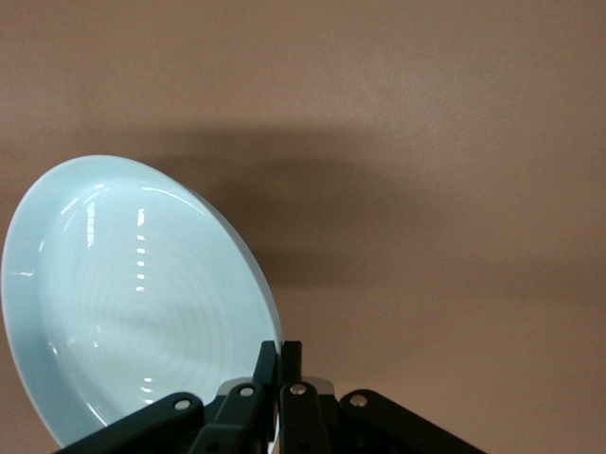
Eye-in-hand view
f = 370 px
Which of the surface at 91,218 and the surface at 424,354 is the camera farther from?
surface at 424,354
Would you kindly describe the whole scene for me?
A pale, glossy round dish is at the left, with bright reflections on its surface. A black gripper reaches in from the bottom edge and meets the dish's rim. The background is a plain brown surface with a soft shadow across it.
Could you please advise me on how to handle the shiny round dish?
Please hold it gently but securely by the rim, as its glossy surface could be slippery.
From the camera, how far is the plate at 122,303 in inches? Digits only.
7.0
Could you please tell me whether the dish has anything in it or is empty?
It looks empty.
